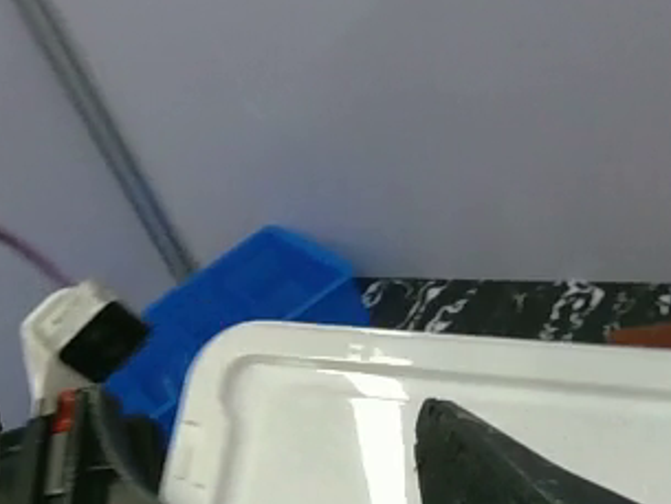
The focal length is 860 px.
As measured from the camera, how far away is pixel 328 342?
386mm

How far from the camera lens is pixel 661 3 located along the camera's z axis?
2.314 ft

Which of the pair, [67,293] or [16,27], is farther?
[16,27]

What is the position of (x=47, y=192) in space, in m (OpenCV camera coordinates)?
(-0.346, -0.072, 1.010)

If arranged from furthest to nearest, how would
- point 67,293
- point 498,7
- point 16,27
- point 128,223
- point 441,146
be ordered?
point 128,223 > point 16,27 > point 441,146 > point 498,7 > point 67,293

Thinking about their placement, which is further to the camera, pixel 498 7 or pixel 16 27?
pixel 16 27

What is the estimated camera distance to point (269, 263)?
1077mm

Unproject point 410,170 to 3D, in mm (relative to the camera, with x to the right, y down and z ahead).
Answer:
(75, -83, 924)

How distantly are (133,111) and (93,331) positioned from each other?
0.693m

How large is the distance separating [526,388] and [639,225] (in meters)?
0.545

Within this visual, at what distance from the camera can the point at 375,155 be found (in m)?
0.929

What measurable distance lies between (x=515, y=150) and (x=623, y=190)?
0.336 feet

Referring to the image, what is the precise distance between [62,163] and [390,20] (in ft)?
1.468

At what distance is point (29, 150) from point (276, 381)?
0.709 m

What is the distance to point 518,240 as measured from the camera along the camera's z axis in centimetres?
92.2

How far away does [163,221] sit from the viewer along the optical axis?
1.152 metres

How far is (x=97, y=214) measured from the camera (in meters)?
1.075

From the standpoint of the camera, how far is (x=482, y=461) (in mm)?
114

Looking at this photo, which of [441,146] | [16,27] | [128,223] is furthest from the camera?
[128,223]

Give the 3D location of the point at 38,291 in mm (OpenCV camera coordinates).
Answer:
(-356, 47, 999)

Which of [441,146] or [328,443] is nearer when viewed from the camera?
[328,443]

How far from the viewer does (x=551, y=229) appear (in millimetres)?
896

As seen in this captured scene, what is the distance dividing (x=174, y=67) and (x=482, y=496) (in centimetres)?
91.1
